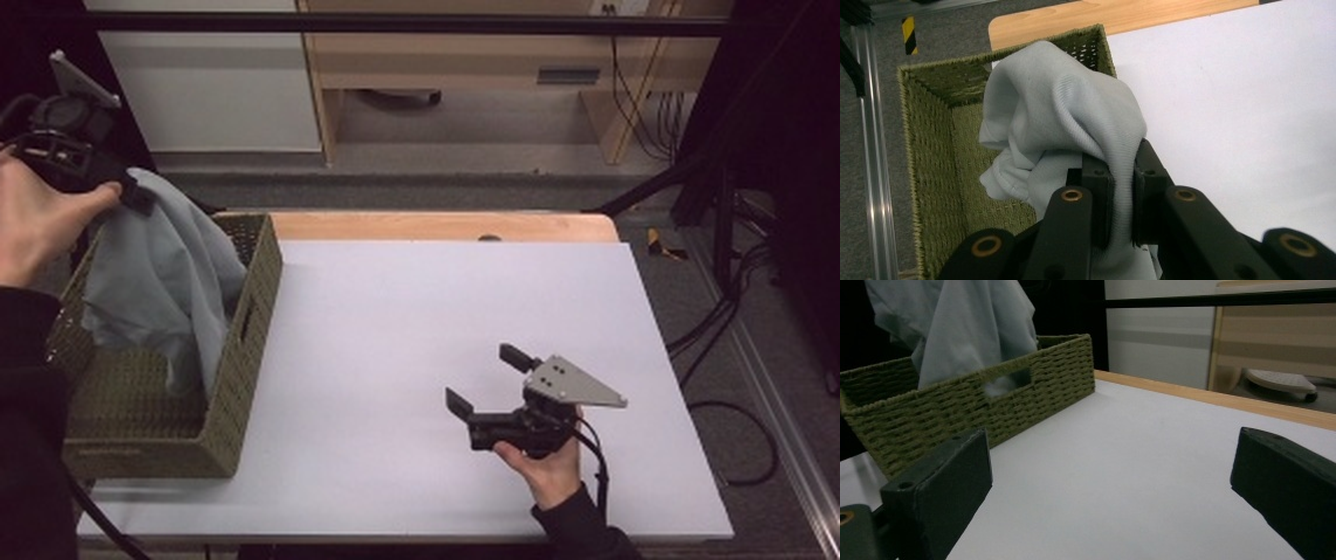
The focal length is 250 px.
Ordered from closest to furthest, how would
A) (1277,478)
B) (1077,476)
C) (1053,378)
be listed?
1. (1277,478)
2. (1077,476)
3. (1053,378)

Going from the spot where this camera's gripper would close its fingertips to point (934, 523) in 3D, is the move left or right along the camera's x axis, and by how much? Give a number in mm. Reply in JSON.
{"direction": "left", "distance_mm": 47}

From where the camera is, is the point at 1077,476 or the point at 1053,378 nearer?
the point at 1077,476

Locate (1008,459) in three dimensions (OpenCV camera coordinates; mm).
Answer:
(-110, 56, 359)

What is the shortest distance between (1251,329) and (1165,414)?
1.150 metres

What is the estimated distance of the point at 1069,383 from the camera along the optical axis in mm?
474

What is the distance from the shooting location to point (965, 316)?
1.116 feet

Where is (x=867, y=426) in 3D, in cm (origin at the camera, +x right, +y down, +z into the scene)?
(-24.0, 0.6, 27.6)

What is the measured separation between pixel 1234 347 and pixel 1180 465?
128.9 cm

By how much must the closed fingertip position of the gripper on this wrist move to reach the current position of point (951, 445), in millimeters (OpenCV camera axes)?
(-52, -1, -33)

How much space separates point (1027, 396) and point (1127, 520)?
0.257 meters

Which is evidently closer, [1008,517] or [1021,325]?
[1008,517]

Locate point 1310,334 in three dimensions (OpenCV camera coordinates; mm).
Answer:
(977, -379, 1100)

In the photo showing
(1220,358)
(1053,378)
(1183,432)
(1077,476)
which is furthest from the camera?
(1220,358)

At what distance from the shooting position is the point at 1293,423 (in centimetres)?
35.4

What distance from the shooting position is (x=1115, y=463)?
1.068 feet

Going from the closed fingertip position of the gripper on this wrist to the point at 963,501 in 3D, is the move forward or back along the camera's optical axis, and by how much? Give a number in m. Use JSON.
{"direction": "back", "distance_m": 0.037}

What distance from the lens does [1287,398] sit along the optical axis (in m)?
1.561

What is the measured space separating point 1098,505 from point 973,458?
208mm

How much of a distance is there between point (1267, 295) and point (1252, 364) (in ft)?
1.640

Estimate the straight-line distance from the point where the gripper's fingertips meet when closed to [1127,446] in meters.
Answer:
0.250

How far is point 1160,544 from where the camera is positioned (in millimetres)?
223

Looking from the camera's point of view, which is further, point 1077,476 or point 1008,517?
point 1077,476

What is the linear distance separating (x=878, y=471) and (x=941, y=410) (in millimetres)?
153

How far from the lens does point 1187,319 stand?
1.401 m

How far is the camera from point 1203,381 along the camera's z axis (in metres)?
1.506

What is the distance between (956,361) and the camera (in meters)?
0.338
